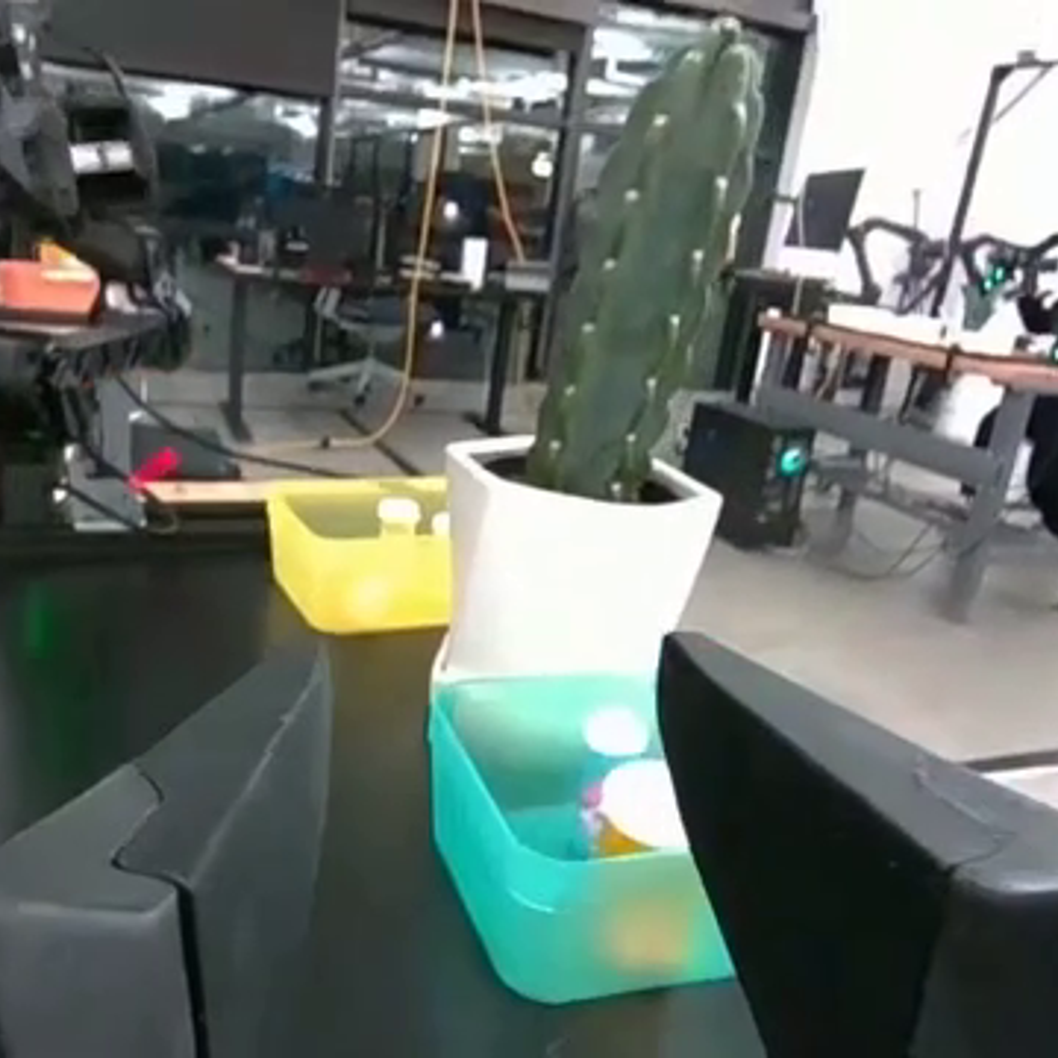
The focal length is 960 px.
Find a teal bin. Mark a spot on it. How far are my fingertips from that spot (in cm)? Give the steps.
Where the fingertips would meet: at (515, 686), depth ≈ 10.9 cm
Teal bin: at (595, 924), depth ≈ 31.4 cm
Forward = object depth - fingertip depth = 31.4 - 10.9 = 20.5 cm
Right of the fingertips ≈ 4.6 cm
Down from the fingertips ≈ 11.3 cm
Total distance = √(forward² + right² + down²) = √(20.5² + 4.6² + 11.3²) = 23.9 cm
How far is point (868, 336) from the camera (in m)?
3.134
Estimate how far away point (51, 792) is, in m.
0.414
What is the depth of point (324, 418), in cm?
436.9
